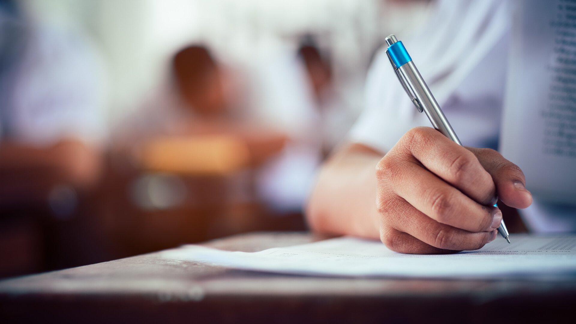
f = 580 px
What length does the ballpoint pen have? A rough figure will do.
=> 5 inches.
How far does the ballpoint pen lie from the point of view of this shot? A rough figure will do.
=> 13 inches.
